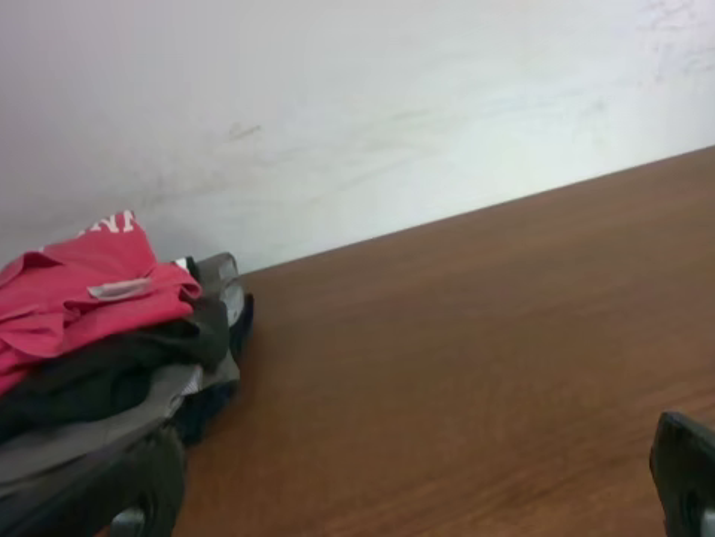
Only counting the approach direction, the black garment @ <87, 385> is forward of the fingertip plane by 18.4 cm.
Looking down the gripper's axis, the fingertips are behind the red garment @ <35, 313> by 20.3 cm.
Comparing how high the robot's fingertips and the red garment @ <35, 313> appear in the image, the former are lower.
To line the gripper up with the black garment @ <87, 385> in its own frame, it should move 22.5 cm to the left and 14.0 cm down.
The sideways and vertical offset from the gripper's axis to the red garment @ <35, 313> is 25.8 cm to the left and 9.6 cm down.
